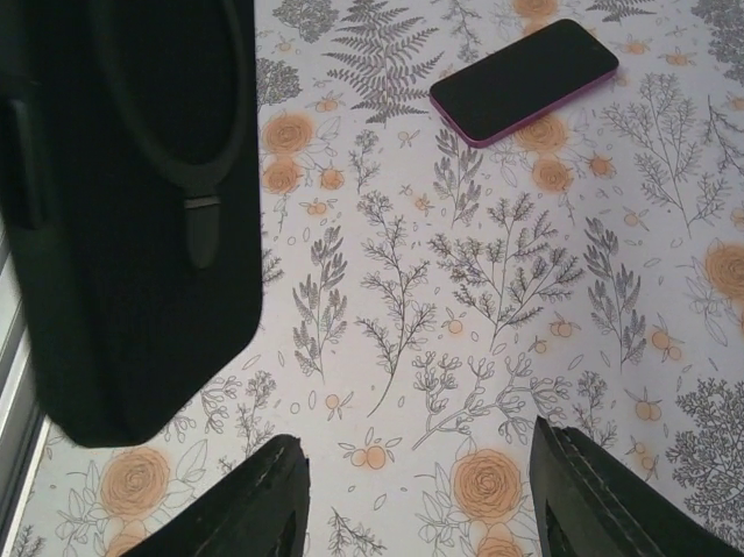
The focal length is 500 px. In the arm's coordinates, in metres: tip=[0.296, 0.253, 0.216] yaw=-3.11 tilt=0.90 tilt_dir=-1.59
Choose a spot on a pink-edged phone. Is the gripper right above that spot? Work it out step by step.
Pink-edged phone: pixel (522, 80)
Where the gripper would land: (414, 502)
Gap right in the picture ≈ 0.083 m
Gap up in the picture ≈ 0.308 m
Picture right, in the arm's axes = (cos(yaw), sin(yaw)) = (cos(-3.11), sin(-3.11)) = (-1.000, -0.032)
Picture up, in the arm's axes = (-sin(yaw), cos(yaw)) = (0.032, -1.000)
Move = gap right × picture right + gap up × picture up = 0.083 × (-1.000, -0.032) + 0.308 × (0.032, -1.000) = (-0.073, -0.311) m
New position = tip + move = (0.296, 0.253) + (-0.073, -0.311) = (0.223, -0.058) m
Length of the move = √((-0.073)² + (-0.311)²) = 0.319 m
Lined up (within 0.02 m)? 0.319 ≥ 0.02, so no
